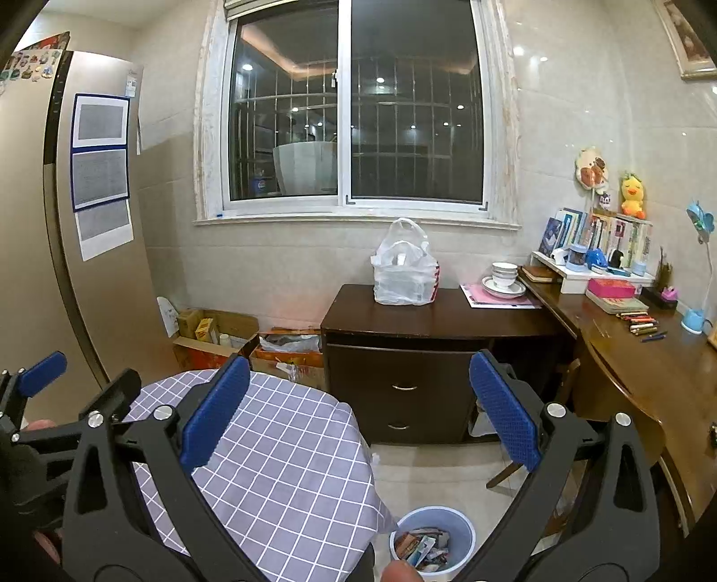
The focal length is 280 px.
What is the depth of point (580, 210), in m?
0.991
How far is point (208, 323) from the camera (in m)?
1.375
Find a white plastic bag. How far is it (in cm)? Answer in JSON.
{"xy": [407, 269], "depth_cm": 99.6}
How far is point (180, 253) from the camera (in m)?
1.395
